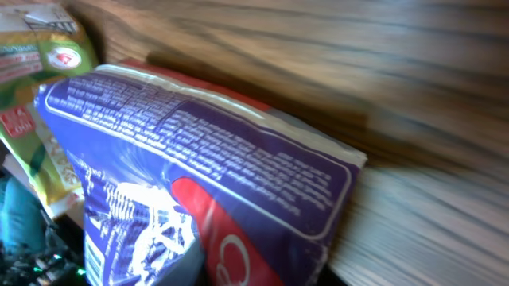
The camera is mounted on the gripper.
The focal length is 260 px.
<question>I want to know the distance between the gripper fingertips and the pale green packet.
A: 13.6 centimeters
B: 27.2 centimeters
C: 109.3 centimeters
D: 54.6 centimeters</question>
<answer>A</answer>
<question>Report the horizontal and vertical correction that brings the gripper in line with the purple pack.
A: 1.0 centimeters left / 2.9 centimeters down
B: 1.0 centimeters left / 2.9 centimeters up</question>
<answer>B</answer>
